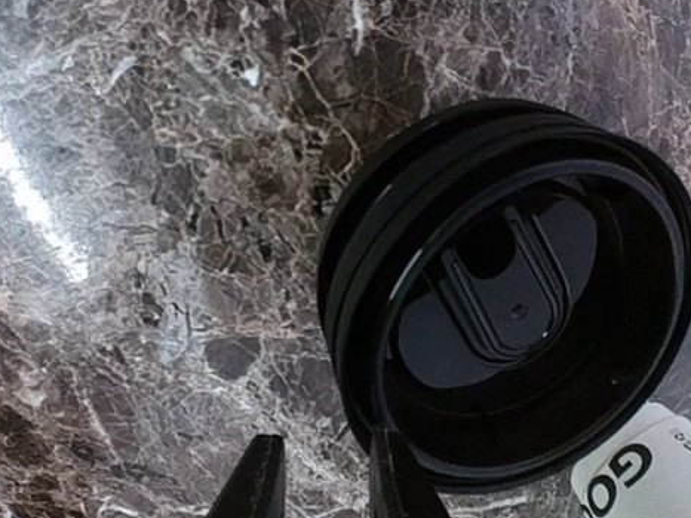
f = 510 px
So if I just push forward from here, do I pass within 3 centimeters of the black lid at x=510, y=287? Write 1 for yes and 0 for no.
0
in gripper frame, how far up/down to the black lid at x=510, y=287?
up: 2.2 centimeters
